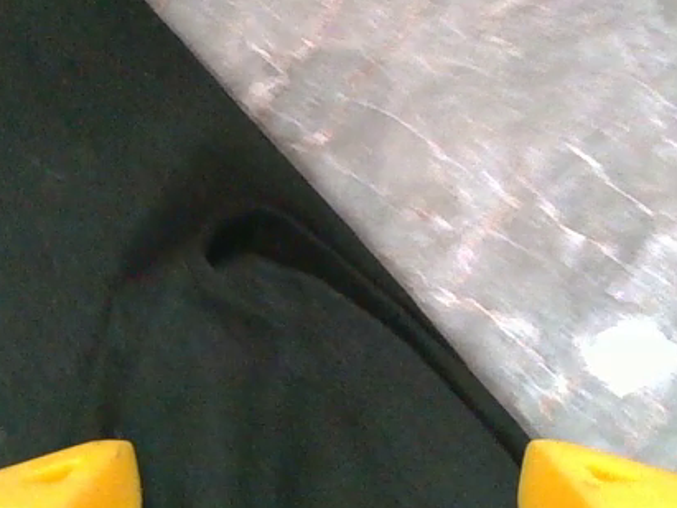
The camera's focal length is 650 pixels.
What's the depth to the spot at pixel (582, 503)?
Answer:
about 7.5 cm
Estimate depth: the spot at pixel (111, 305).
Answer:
about 16.2 cm
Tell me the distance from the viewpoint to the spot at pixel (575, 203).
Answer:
about 15.8 cm
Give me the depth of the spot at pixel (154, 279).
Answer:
about 16.1 cm
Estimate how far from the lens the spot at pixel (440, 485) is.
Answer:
about 17.6 cm
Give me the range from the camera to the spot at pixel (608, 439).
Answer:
about 17.4 cm
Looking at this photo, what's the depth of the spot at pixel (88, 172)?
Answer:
about 15.4 cm
